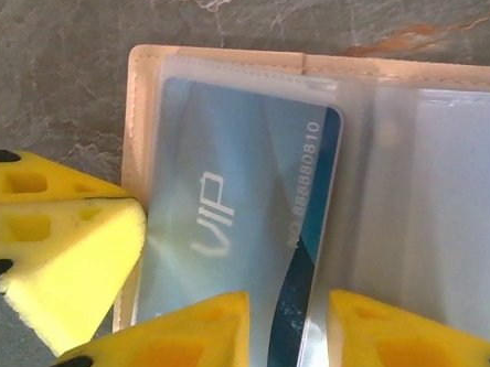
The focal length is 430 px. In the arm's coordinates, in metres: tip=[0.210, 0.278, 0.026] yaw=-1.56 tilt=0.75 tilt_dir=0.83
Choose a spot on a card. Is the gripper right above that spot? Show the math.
Card: at (224, 208)
Going straight down, the gripper lands at: (298, 307)
Offset right in the picture ≈ -0.021 m
Offset up in the picture ≈ 0.020 m
Picture right, in the arm's axes = (cos(yaw), sin(yaw)) = (cos(-1.56), sin(-1.56)) = (0.011, -1.000)
Picture up, in the arm's axes = (-sin(yaw), cos(yaw)) = (1.000, 0.011)
Move = offset right * picture right + offset up * picture up = -0.021 * (0.011, -1.000) + 0.020 * (1.000, 0.011) = (0.020, 0.021) m
Goal = tip + move = (0.210, 0.278) + (0.020, 0.021) = (0.230, 0.299) m
Distance to move = sqrt(0.020^2 + 0.021^2) = 0.029 m
Lined up (within 0.02 m)? 0.029 >= 0.02, so no
